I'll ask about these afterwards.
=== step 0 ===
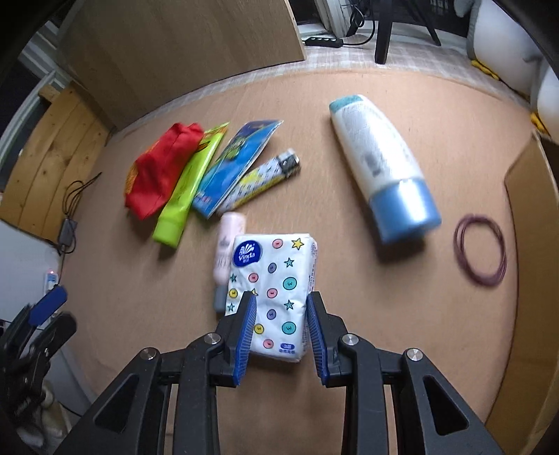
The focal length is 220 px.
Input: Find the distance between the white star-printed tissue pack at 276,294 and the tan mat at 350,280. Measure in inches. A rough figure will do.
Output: 2
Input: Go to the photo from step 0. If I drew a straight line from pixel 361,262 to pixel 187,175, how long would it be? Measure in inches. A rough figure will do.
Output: 7
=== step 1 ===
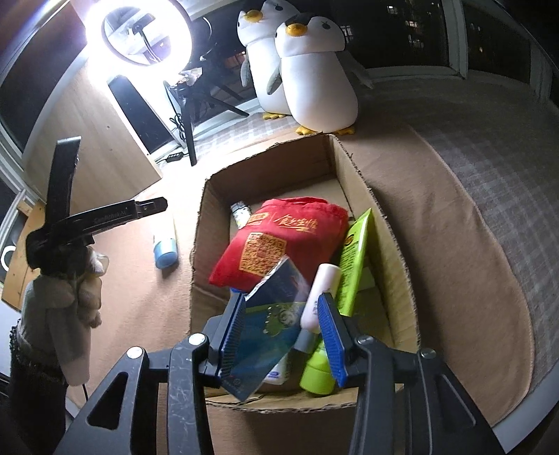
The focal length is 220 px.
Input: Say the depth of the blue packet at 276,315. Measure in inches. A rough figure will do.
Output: 6
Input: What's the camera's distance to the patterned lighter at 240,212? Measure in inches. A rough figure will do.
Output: 11
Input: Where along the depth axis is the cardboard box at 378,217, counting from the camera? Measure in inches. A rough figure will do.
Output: 6
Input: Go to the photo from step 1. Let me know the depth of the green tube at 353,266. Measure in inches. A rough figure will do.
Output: 6
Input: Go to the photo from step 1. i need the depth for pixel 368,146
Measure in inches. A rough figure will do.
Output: 11
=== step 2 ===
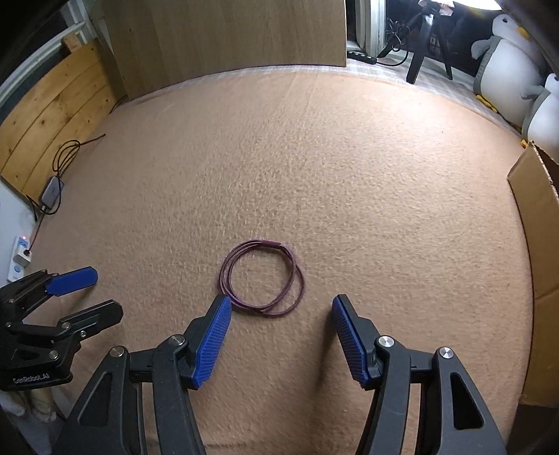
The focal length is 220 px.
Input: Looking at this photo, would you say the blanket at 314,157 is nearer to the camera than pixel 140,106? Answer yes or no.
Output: Yes
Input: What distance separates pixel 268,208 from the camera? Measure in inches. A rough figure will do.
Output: 6
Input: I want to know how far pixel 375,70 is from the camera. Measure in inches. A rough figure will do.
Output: 10
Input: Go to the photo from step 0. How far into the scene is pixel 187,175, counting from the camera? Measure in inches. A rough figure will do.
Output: 8
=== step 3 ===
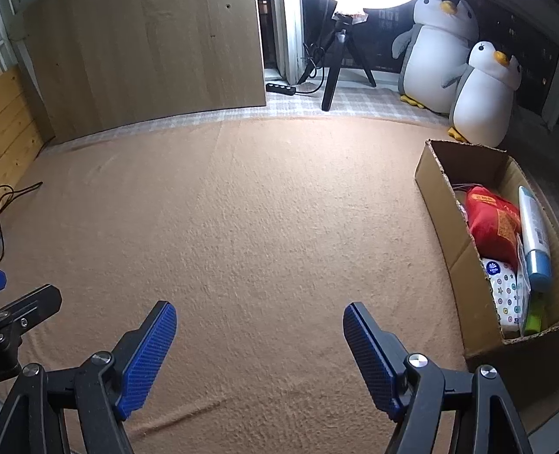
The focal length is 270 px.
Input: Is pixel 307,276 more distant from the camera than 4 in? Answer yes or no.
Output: Yes
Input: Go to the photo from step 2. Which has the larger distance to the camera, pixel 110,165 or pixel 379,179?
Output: pixel 110,165
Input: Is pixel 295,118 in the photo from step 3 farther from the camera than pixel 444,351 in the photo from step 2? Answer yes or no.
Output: Yes
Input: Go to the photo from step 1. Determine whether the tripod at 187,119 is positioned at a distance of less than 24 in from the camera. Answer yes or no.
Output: Yes
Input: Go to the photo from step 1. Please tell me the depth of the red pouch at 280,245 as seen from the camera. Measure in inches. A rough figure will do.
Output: 7
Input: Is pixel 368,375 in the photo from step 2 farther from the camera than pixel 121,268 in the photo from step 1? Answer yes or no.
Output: No
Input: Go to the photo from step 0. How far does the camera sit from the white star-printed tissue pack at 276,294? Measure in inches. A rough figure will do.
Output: 5
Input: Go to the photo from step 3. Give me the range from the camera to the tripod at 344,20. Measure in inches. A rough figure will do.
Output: 15
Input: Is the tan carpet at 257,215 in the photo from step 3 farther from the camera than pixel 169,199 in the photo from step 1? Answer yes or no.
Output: No
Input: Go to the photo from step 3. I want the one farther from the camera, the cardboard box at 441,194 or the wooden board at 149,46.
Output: wooden board
